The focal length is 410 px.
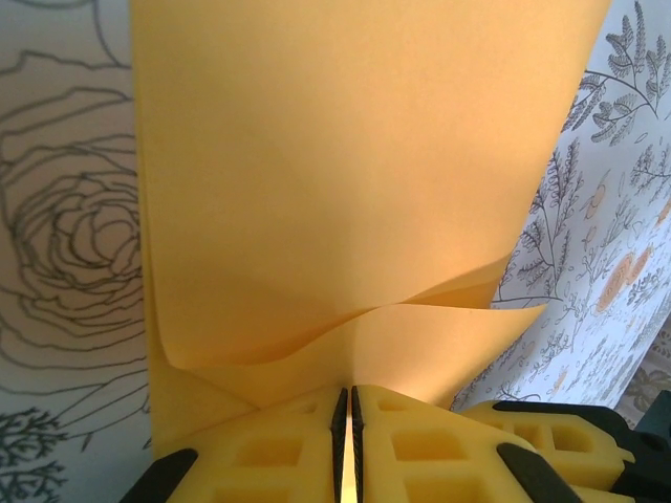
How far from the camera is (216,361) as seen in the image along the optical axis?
2.62 inches

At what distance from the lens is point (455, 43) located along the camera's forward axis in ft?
0.232

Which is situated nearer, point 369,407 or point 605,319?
point 369,407

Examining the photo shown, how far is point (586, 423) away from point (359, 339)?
0.090 m

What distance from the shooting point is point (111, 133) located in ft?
0.143

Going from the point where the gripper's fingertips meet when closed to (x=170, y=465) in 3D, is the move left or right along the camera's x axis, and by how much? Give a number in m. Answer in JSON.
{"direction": "left", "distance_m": 0.026}

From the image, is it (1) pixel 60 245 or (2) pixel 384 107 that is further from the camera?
(2) pixel 384 107

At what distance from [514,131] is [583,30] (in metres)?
0.030

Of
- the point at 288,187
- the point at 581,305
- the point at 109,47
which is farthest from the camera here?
the point at 581,305

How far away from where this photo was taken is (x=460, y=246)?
0.329 ft

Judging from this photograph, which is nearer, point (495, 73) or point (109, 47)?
point (109, 47)

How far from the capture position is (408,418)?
0.236 feet

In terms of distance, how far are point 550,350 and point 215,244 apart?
0.196 m

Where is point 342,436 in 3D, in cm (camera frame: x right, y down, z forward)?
(0.1, 3.4, 7.5)

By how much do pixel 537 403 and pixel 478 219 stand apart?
0.078 meters

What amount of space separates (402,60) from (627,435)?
0.425 feet

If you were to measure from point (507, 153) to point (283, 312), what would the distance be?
65mm

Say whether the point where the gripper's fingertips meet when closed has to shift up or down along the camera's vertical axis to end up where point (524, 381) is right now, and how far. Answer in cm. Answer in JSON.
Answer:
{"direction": "down", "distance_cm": 2.8}

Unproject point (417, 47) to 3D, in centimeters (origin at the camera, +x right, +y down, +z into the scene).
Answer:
(1.3, -3.3, 6.6)

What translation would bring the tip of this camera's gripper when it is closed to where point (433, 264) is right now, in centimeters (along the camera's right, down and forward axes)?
(2.0, -3.1, 0.2)

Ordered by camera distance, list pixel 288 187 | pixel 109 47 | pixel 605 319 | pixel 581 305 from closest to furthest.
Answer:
1. pixel 109 47
2. pixel 288 187
3. pixel 581 305
4. pixel 605 319

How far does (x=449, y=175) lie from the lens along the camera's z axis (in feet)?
0.281

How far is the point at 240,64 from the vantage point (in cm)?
5.0

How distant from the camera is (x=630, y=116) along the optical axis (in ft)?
0.456

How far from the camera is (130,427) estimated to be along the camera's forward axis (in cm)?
6.1

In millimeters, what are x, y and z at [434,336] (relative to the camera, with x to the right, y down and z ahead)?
(25, 22, 107)

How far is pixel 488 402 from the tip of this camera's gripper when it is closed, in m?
0.071
